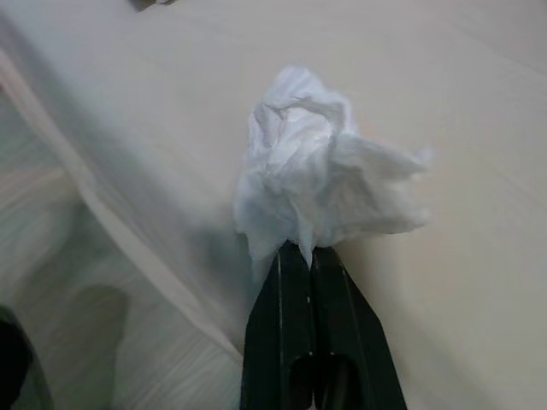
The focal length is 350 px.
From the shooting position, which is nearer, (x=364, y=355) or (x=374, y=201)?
(x=364, y=355)

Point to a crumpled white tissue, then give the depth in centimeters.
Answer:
(320, 183), 9.0 centimeters

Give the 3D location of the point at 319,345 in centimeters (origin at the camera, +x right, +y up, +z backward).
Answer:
(0.9, -2.8, -6.8)

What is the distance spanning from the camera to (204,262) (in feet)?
0.412

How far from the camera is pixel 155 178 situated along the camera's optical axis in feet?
0.451

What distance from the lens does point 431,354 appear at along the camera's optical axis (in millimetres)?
93

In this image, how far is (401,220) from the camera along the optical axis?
0.083 meters

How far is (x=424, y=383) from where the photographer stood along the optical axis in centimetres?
9.1

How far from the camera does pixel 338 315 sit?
0.225 feet

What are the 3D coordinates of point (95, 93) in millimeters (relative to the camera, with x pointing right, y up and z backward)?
(-80, 50, -158)

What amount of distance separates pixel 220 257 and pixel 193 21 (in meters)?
0.115

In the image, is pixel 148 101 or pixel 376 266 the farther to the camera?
pixel 148 101

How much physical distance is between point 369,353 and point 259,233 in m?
0.048

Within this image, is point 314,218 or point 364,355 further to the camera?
point 314,218

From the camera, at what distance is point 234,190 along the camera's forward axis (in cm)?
11.7

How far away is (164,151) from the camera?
0.451ft

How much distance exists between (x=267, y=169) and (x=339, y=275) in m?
0.036

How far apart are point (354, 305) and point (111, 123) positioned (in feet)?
0.429
